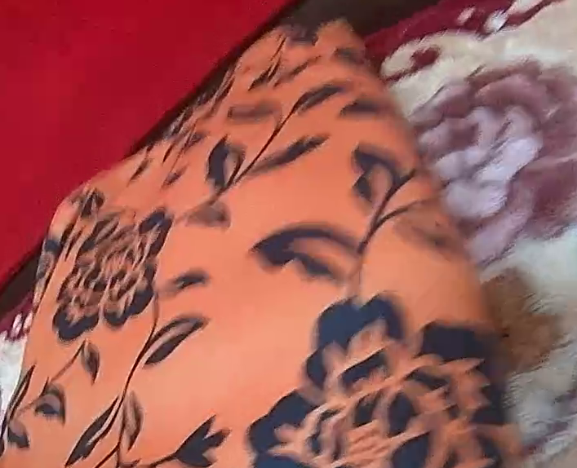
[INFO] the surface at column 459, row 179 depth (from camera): 22 centimetres
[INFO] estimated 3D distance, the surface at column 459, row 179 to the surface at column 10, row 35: 50 centimetres
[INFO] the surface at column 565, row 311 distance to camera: 15 centimetres
